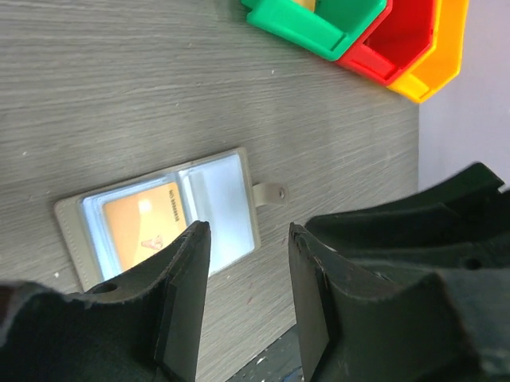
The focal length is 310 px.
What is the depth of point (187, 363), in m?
0.091
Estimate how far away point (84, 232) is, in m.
0.205
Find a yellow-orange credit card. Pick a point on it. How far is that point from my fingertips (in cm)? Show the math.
Where the fingertips would meet: pixel (248, 231), depth ≈ 14.9 cm
Yellow-orange credit card: pixel (146, 220), depth ≈ 22.3 cm
Ahead = object depth - fingertip depth = 22.3 - 14.9 = 7.4 cm
Right of the fingertips ≈ -7.5 cm
Down from the fingertips ≈ 0.2 cm
Straight-line distance = √(ahead² + right² + down²) = √(7.4² + (-7.5)² + 0.2²) = 10.5 cm
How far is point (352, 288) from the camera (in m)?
0.070
